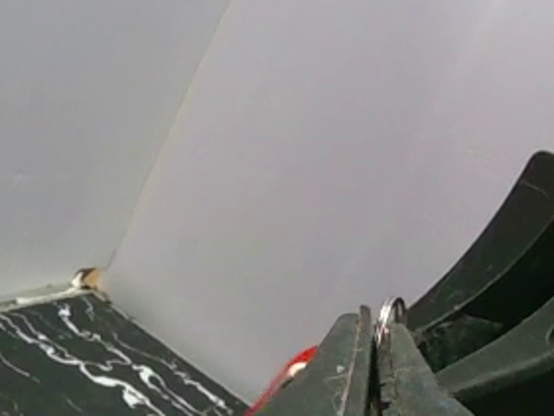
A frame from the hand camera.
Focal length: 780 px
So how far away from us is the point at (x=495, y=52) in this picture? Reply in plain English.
The distance between the lens and the point at (x=495, y=52) is 663 mm.
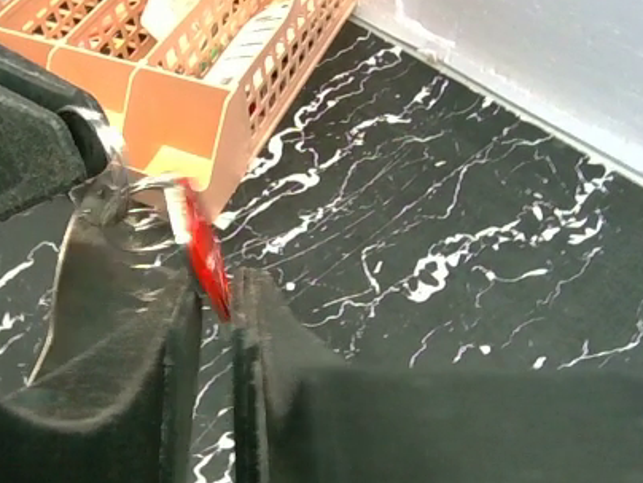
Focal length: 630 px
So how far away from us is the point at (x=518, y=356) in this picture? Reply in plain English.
The distance between the lens and the point at (x=518, y=356) is 421 mm.
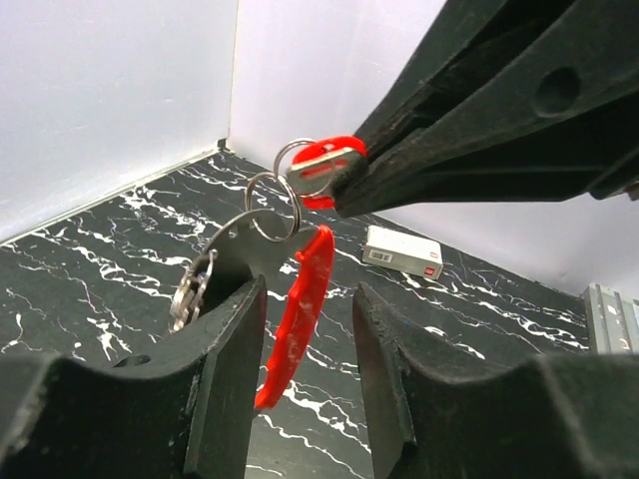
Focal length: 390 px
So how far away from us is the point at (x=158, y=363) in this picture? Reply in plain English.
The distance between the lens and the point at (x=158, y=363) is 71 mm.
